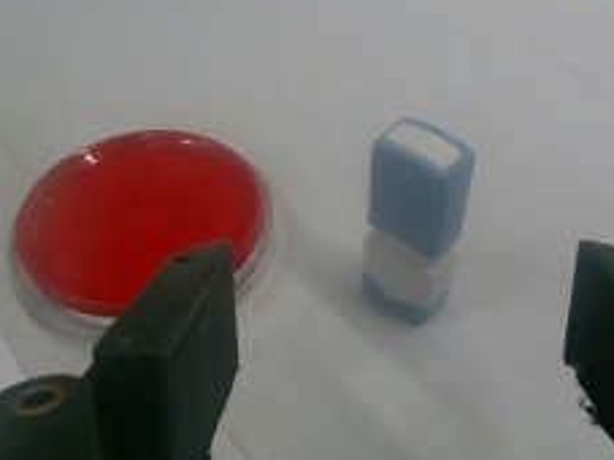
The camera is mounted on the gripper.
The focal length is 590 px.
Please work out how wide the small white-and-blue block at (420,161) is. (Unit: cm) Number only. 2.4
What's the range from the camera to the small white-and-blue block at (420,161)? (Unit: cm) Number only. 13.9
